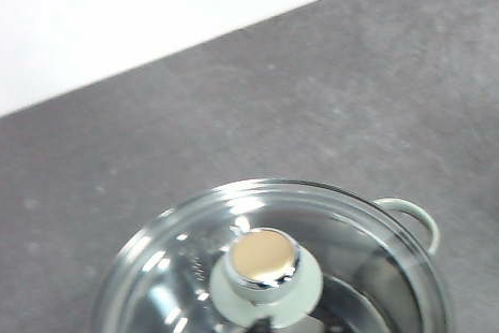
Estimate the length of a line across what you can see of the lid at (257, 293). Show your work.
True size ≈ 23.7 cm
Edges: (94, 309), (436, 277)
Size in pixels = √((436 - 94)² + (309 - 277)²) = 343 px
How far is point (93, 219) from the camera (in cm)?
56.0
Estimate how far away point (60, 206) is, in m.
0.575
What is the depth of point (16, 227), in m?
0.558
